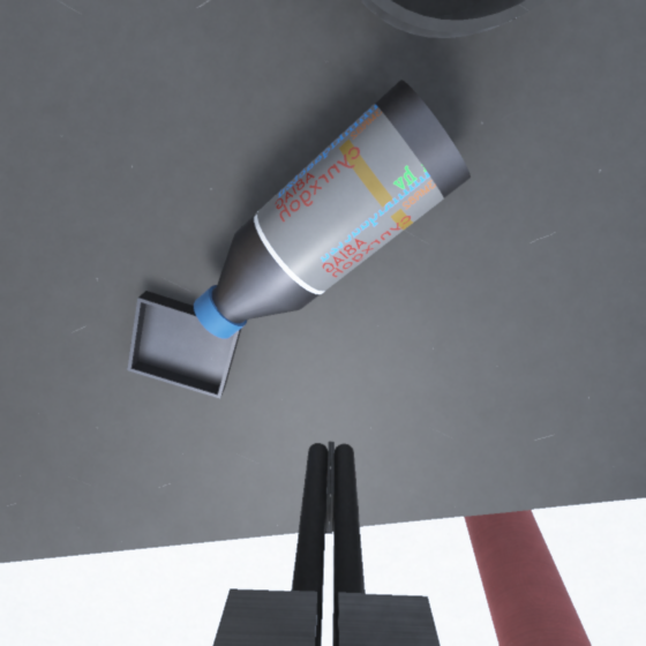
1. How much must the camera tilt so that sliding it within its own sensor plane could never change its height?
27°
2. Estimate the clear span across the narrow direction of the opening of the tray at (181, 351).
5.4 cm
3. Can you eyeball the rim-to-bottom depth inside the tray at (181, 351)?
1.0 cm
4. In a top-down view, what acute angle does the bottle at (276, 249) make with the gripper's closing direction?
41°
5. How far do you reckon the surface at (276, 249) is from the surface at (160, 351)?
14.2 cm
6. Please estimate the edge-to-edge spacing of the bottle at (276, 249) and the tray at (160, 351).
0.9 cm
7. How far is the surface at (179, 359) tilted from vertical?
90°
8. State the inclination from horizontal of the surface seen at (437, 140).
1°
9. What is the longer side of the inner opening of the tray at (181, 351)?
6.3 cm
